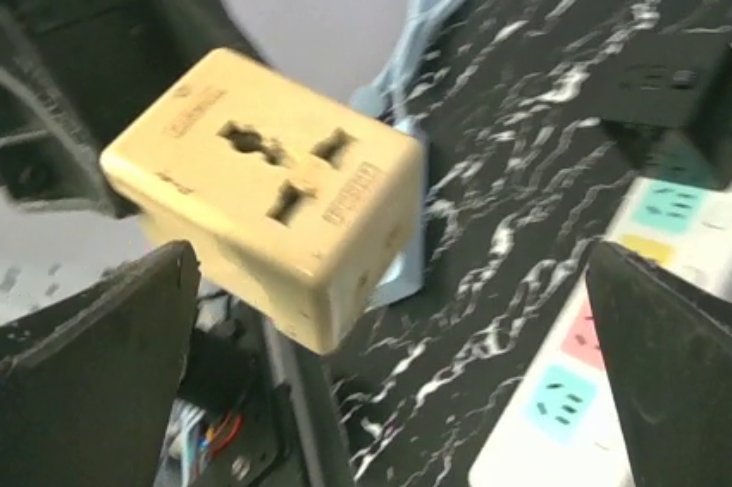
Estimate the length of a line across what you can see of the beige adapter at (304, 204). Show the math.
Real size ~ 7.2 cm
Edge pixels: (157, 100), (389, 264)
Size in pixels = sqrt((389 - 157)**2 + (264 - 100)**2) = 284 px
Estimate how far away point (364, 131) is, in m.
0.17
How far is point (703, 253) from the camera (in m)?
0.34
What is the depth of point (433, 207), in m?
0.56
